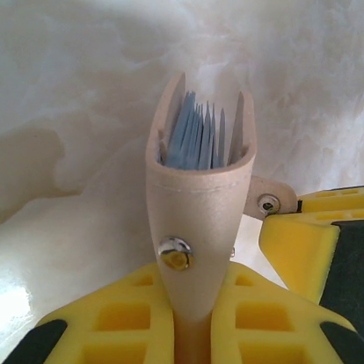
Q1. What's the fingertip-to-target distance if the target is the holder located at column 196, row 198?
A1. approx. 0.045 m

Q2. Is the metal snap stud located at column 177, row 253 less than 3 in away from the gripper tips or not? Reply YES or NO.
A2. YES

